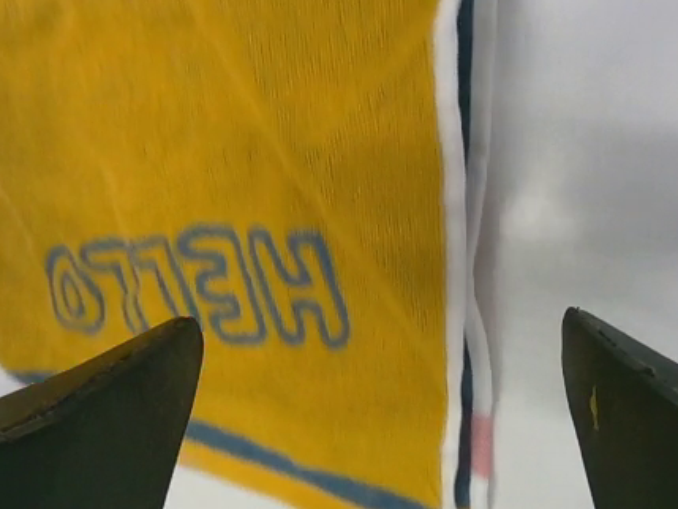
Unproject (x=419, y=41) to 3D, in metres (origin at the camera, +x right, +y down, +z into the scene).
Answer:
(0.022, -0.057, 0.165)

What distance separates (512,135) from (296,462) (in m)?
0.163

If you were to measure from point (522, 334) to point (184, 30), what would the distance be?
0.146 metres

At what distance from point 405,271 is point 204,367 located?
0.110 metres

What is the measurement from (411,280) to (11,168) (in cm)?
19.1

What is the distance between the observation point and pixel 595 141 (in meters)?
0.159

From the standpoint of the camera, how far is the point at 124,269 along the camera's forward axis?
0.883ft

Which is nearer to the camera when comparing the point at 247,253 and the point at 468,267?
the point at 468,267

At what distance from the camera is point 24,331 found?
0.330 m

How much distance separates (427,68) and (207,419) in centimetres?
18.2

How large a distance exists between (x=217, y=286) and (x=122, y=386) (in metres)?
0.133

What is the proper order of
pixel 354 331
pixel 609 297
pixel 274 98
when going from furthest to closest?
pixel 354 331
pixel 274 98
pixel 609 297

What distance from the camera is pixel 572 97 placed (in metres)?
0.158

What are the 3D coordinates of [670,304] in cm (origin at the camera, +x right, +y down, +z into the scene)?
(9.2, 1.4, 16.5)

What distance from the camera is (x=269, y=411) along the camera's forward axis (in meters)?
0.257

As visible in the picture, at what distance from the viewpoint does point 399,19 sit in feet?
0.543

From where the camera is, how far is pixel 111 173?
0.250 meters

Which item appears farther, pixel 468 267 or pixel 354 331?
pixel 354 331

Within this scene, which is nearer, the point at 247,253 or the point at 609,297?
the point at 609,297

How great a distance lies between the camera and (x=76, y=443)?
9.7 centimetres

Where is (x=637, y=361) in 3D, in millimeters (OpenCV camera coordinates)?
(52, 19, 104)

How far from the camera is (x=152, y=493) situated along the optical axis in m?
0.124

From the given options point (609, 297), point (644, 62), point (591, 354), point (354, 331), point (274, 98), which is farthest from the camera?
point (354, 331)
